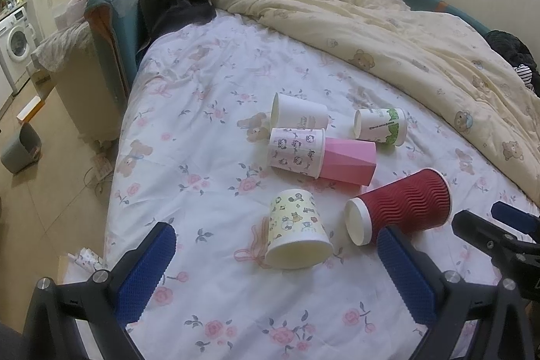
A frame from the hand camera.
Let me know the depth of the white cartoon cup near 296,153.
The distance from the camera to the white cartoon cup near 296,153 is 30.9 cm.
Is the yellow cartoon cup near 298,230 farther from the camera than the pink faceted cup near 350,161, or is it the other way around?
Of the two, the yellow cartoon cup near 298,230 and the pink faceted cup near 350,161, the farther is the pink faceted cup.
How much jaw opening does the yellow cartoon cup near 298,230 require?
The real width of the yellow cartoon cup near 298,230 is roughly 5.7 cm.
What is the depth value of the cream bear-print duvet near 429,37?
In this image, the depth of the cream bear-print duvet near 429,37 is roughly 67.2 cm.
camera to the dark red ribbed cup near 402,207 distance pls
The camera is separated from the dark red ribbed cup near 402,207 by 24.7 cm.
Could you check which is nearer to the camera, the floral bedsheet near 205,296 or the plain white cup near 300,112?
Weighing the floral bedsheet near 205,296 against the plain white cup near 300,112 for camera distance, the nearer is the floral bedsheet.
